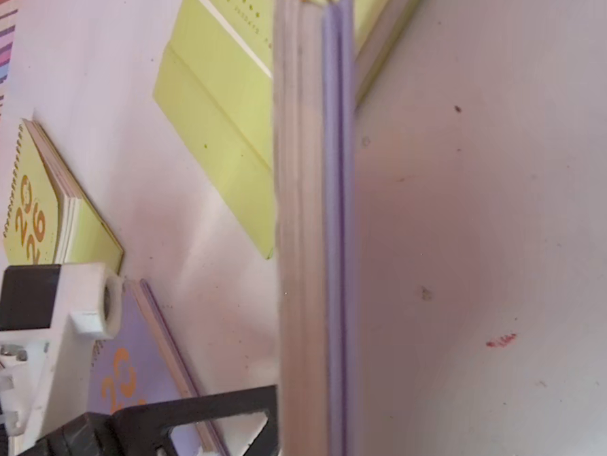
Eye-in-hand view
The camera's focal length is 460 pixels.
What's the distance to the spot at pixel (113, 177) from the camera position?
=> The camera is 15.4 in from the spot at pixel (113, 177).
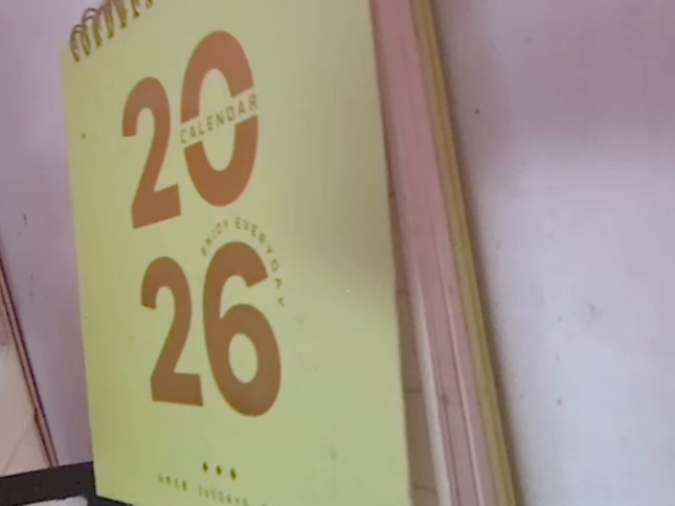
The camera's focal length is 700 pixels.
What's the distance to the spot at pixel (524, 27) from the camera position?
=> The camera is 4.6 in from the spot at pixel (524, 27).
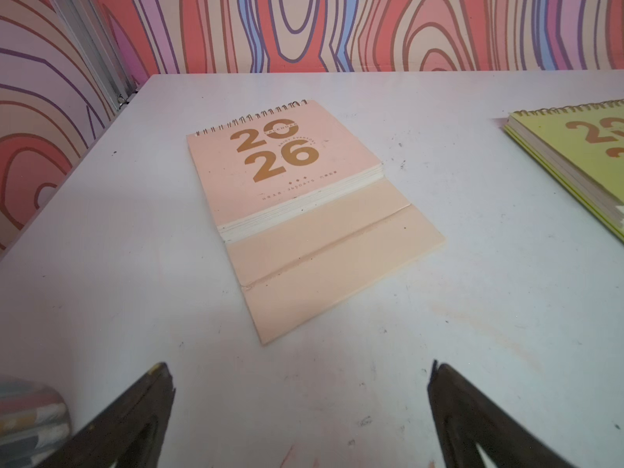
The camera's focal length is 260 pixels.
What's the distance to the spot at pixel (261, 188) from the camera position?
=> The camera is 8.3 in from the spot at pixel (261, 188).
